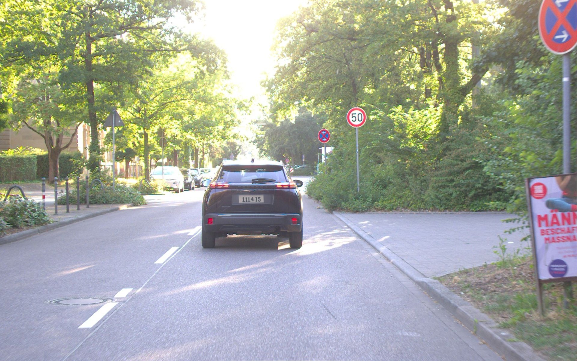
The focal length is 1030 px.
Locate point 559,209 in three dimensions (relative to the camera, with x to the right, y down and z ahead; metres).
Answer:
(2.29, 0.27, 8.63)

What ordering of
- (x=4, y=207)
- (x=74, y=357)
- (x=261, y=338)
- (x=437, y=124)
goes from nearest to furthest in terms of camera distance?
(x=74, y=357) → (x=261, y=338) → (x=4, y=207) → (x=437, y=124)

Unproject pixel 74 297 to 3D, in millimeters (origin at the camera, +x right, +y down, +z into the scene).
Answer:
(-2464, 1391, 11992)

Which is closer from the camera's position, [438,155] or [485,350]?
[485,350]

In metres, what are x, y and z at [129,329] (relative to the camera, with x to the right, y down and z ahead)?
(-1.46, 1.41, 9.61)

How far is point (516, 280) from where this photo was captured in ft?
37.3

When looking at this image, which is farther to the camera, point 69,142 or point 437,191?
point 69,142

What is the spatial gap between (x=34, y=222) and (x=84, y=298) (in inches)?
478

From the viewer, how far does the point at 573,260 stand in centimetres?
860

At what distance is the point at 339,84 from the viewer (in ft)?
160

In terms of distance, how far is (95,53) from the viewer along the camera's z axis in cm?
3995

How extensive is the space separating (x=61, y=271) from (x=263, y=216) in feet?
11.8

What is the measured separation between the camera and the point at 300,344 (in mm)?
8935

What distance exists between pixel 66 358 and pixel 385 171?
79.8ft

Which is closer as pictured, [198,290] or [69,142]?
[198,290]

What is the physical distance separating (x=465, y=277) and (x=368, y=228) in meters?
9.59

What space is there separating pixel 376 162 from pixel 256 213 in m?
16.2

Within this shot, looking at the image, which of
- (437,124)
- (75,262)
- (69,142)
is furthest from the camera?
(69,142)

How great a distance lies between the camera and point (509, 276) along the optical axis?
12025mm

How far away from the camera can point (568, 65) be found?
1039 cm

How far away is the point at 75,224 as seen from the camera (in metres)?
25.4

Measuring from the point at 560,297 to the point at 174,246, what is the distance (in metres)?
9.51

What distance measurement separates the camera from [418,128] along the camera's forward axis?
102 feet
